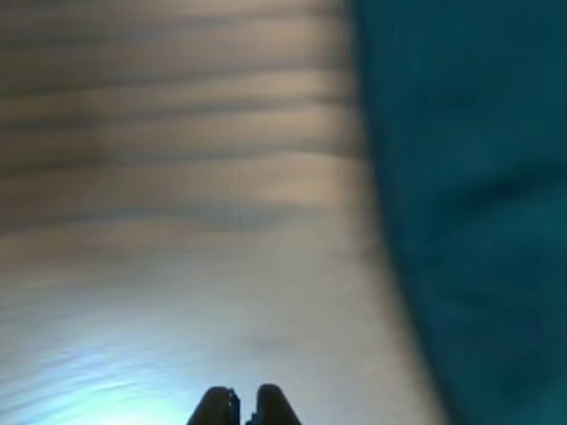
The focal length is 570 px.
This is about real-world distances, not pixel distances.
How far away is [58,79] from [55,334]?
0.226 ft

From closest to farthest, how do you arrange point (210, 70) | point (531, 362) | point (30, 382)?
point (30, 382), point (210, 70), point (531, 362)

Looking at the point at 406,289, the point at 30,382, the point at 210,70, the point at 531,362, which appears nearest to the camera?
the point at 30,382

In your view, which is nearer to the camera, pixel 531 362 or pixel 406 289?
pixel 406 289

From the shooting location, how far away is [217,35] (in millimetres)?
167

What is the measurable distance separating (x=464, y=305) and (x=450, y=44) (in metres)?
0.090

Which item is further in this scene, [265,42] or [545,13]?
[545,13]

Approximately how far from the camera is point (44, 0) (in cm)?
14.8

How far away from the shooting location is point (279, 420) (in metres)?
0.078

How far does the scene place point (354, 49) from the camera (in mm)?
186

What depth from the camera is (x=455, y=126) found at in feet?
0.661

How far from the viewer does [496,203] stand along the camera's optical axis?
0.208m

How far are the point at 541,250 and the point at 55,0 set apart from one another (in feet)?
0.603

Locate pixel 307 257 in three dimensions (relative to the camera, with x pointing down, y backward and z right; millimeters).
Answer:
(14, -178, 7)

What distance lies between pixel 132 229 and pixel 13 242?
3.1 cm

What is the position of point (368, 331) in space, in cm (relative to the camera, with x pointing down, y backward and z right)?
(3.8, -18.7, 2.7)

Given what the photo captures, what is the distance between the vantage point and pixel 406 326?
193 mm

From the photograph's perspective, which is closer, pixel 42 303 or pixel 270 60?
pixel 42 303

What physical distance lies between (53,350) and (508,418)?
0.158 meters

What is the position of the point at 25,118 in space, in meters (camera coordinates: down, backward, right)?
(-0.025, -0.145, -0.069)

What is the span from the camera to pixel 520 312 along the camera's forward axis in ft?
0.693

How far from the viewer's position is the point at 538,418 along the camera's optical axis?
21.4 cm

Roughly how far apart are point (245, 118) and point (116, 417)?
3.68 inches
